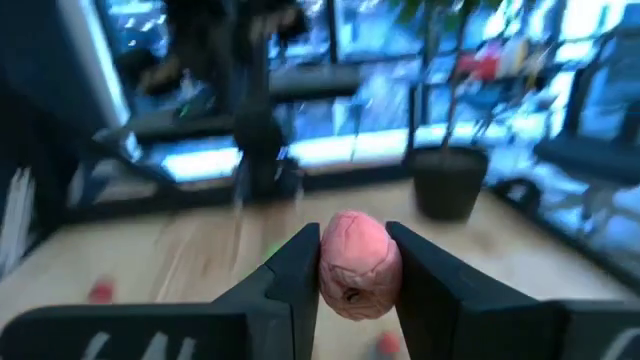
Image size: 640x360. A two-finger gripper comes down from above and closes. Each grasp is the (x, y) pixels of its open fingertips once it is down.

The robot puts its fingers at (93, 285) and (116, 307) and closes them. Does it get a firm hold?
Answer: Yes

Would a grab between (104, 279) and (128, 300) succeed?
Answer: No

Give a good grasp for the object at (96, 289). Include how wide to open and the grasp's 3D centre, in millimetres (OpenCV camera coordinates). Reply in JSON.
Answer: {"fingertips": [[76, 298], [130, 294]], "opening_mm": 65, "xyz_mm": [-265, 137, 384]}

